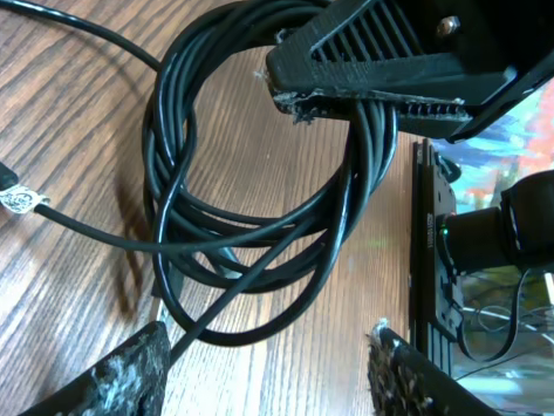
> Estimate how far the surface at (277, 181) lies from the surface at (504, 76) in the physical scene. Roughly is fine.
0.17 m
> Let me know the depth of the surface at (197, 232). Roughly is fine.
0.16 m
> Which is the closer of the two, the surface at (5, 320) or the surface at (94, 67)?
The surface at (5, 320)
